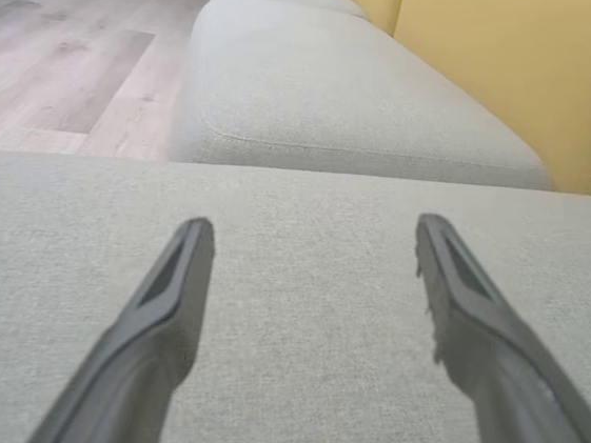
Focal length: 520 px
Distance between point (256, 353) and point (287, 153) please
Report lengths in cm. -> 41cm
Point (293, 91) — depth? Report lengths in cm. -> 75cm
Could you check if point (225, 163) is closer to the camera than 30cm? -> no
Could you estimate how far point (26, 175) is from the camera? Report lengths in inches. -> 17in
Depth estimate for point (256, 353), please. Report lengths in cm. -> 29cm
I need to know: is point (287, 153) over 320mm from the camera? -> yes
